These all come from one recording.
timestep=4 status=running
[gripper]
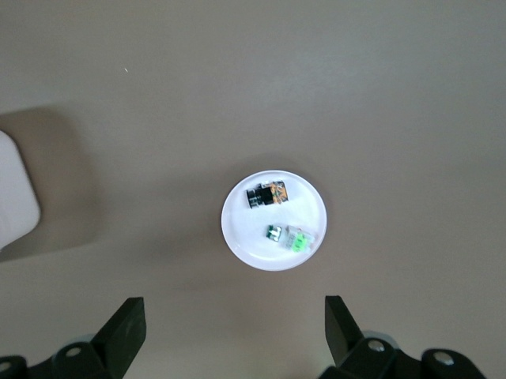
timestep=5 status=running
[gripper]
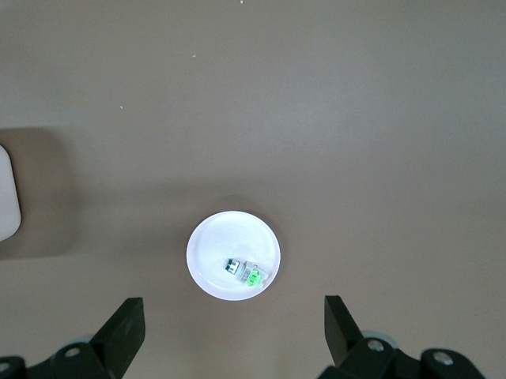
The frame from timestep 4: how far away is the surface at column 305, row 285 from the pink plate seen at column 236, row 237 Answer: 16.7 cm
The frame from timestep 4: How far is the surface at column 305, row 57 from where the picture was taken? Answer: 49.7 cm
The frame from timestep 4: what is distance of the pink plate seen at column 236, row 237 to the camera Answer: 55.4 cm
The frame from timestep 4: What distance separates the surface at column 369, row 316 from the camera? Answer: 59.5 cm
